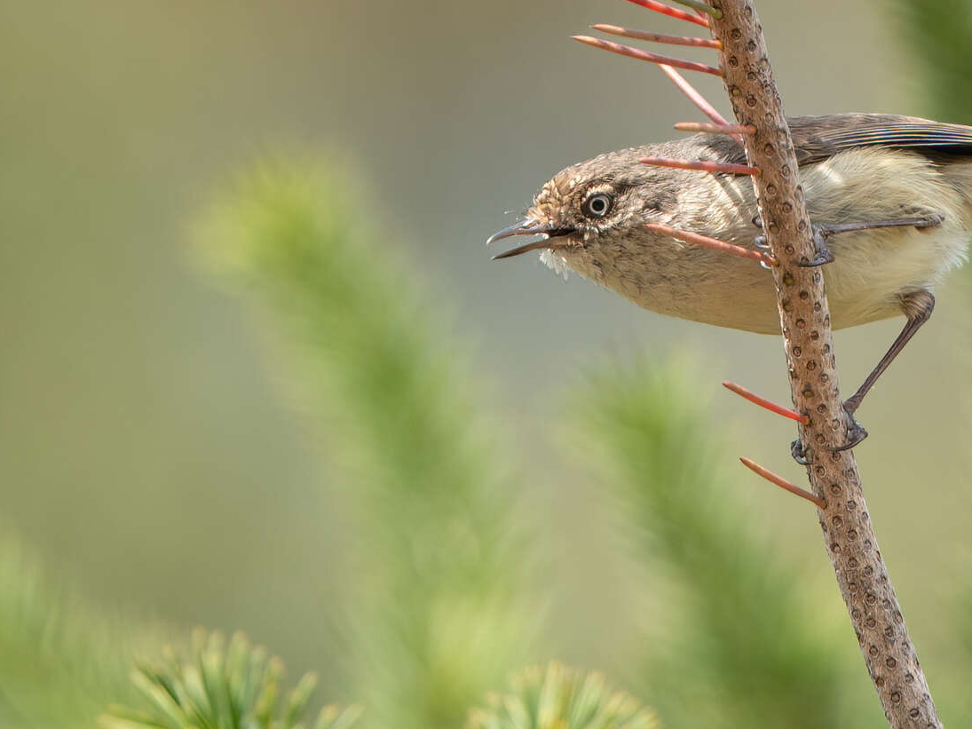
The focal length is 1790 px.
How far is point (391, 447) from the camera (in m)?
0.292
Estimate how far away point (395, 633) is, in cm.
27.8
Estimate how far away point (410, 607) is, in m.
0.278
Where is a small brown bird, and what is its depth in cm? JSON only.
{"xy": [854, 208], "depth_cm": 26.2}
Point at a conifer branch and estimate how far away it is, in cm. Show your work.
Position in the image: (391, 446)
Edges: (281, 162), (478, 697)
Span in pixels = √((478 − 281)² + (697 − 162)²) = 570 px
Actual span ≈ 9.4 cm
Distance from the camera = focal length × actual span ÷ span in pixels = 1790 × 9.4 ÷ 570 = 29.5 cm
